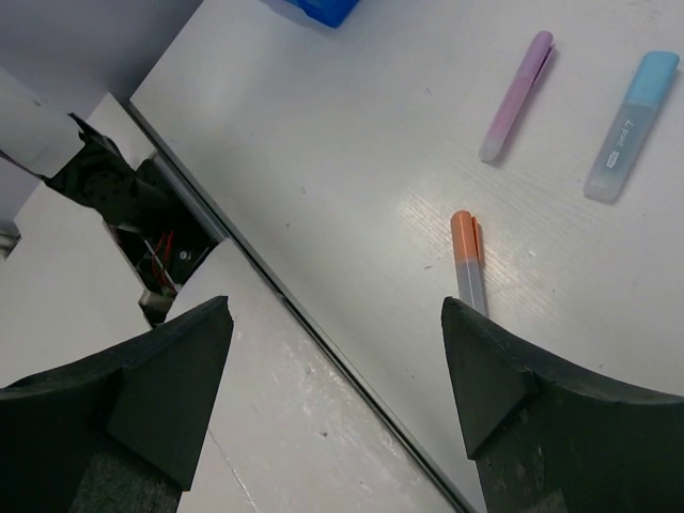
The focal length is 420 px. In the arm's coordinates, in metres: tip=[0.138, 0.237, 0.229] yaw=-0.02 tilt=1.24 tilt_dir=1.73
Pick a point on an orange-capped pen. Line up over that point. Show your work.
Orange-capped pen: pixel (466, 234)
Where the gripper would land: (469, 355)
Offset right in the picture ~ 0.009 m
Offset up in the picture ~ 0.093 m
Picture right, in the arm's axes = (cos(yaw), sin(yaw)) = (cos(-0.02), sin(-0.02)) = (1.000, -0.020)
Picture up, in the arm's axes = (-sin(yaw), cos(yaw)) = (0.020, 1.000)
Move = offset right * picture right + offset up * picture up = 0.009 * (1.000, -0.020) + 0.093 * (0.020, 1.000) = (0.011, 0.093) m
New position = tip + move = (0.138, 0.237) + (0.011, 0.093) = (0.149, 0.330) m
Length of the move = sqrt(0.011**2 + 0.093**2) = 0.094 m
Already lined up (within 0.02 m)? 0.094 >= 0.02, so no
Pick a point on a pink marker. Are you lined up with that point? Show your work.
Pink marker: pixel (540, 50)
Where the gripper would land: (469, 355)
Offset right in the picture ~ 0.085 m
Offset up in the picture ~ 0.245 m
Picture right, in the arm's axes = (cos(yaw), sin(yaw)) = (cos(-0.02), sin(-0.02)) = (1.000, -0.020)
Picture up, in the arm's axes = (-sin(yaw), cos(yaw)) = (0.020, 1.000)
Move = offset right * picture right + offset up * picture up = 0.085 * (1.000, -0.020) + 0.245 * (0.020, 1.000) = (0.090, 0.243) m
New position = tip + move = (0.138, 0.237) + (0.090, 0.243) = (0.228, 0.480) m
Length of the move = sqrt(0.090**2 + 0.243**2) = 0.259 m
Lined up (within 0.02 m)? 0.259 >= 0.02, so no
